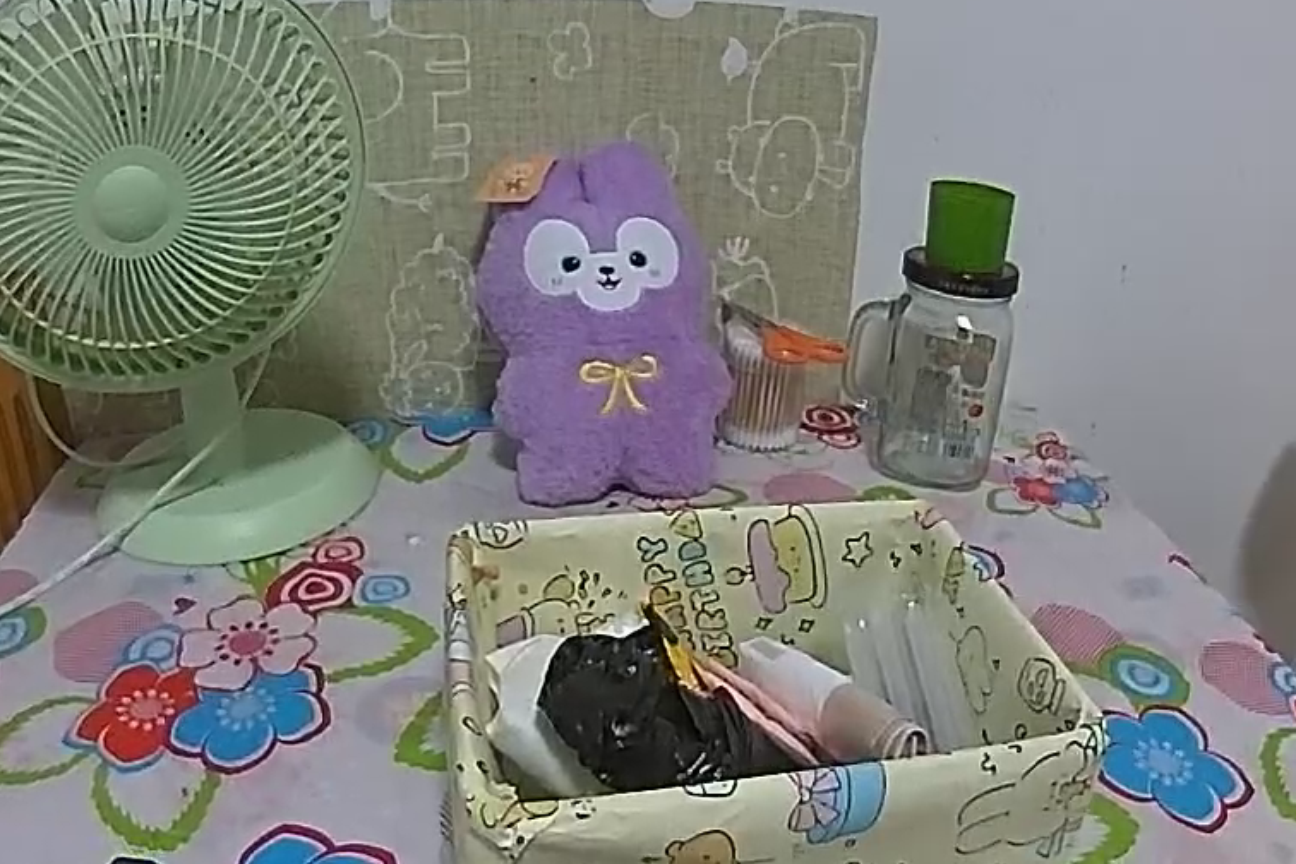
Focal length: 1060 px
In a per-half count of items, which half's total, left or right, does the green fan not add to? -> right
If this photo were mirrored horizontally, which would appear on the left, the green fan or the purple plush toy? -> the purple plush toy
